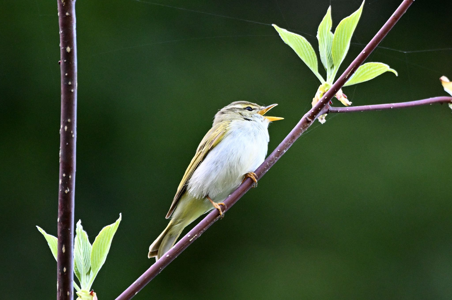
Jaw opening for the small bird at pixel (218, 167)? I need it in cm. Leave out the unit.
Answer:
3.6
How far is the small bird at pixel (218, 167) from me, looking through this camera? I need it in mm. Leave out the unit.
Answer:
331
